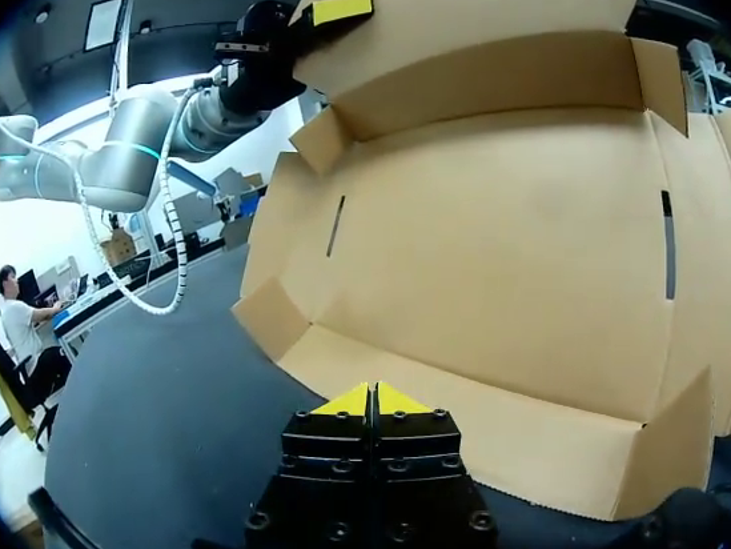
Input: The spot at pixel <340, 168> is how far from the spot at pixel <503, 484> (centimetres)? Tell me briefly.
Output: Roughly 20.9 cm in a straight line.
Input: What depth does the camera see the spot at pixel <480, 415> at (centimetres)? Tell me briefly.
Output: It's 9.4 cm away.
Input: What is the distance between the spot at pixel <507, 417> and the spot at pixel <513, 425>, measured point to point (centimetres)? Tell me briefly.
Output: Around 0.4 cm, point to point.
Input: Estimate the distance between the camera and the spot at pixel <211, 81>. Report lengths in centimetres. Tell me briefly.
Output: It's about 19.5 cm away.
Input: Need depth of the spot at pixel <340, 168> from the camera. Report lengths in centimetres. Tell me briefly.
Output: The depth is 19.9 cm.
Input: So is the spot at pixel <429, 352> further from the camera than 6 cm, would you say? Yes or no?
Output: Yes.
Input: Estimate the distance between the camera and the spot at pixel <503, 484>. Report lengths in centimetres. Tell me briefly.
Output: 6.3 cm or so.
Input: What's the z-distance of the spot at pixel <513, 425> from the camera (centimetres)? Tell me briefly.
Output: Looks like 8.4 cm.
